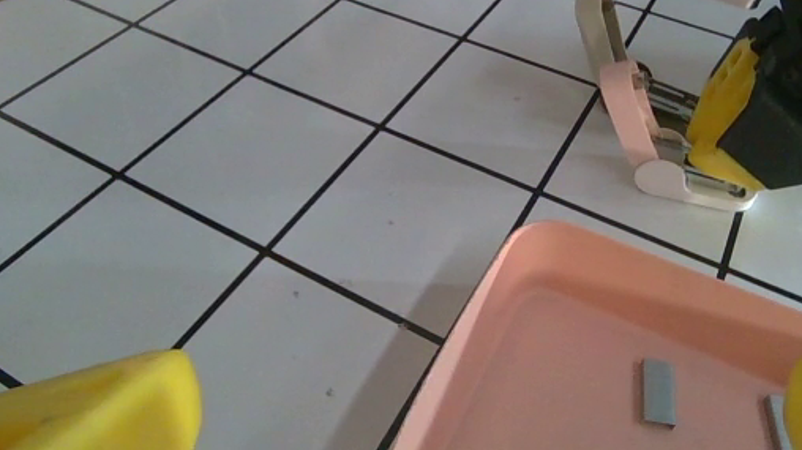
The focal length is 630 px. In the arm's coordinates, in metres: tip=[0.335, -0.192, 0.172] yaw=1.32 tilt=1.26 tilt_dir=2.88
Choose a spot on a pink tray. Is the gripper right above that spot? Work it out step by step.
Pink tray: pixel (526, 438)
Where the gripper would land: below the picture
Offset right in the picture ~ 0.020 m
Offset up in the picture ~ 0.054 m
Picture right, in the arm's axes = (cos(yaw), sin(yaw)) = (cos(1.32), sin(1.32)) = (0.248, 0.969)
Picture up, in the arm's axes = (-sin(yaw), cos(yaw)) = (-0.969, 0.248)
Move = offset right * picture right + offset up * picture up = 0.020 * (0.248, 0.969) + 0.054 * (-0.969, 0.248) = (-0.047, 0.033) m
Target = tip + move = (0.335, -0.192) + (-0.047, 0.033) = (0.288, -0.159) m
Length of the move = sqrt((-0.047)**2 + 0.033**2) = 0.057 m
Lined up (within 0.02 m)? 0.057 >= 0.02, so no
